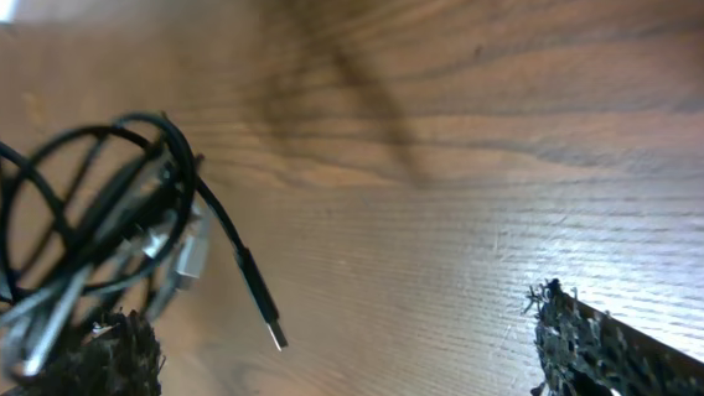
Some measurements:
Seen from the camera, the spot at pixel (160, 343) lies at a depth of 62.6 cm.
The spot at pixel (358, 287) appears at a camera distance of 26.7 cm.
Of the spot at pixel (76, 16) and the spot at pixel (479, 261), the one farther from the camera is the spot at pixel (76, 16).
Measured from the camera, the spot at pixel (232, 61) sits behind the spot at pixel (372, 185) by 5.6 cm.
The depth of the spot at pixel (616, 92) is 14.4 cm.
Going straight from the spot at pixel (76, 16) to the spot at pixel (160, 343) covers 48.3 cm.
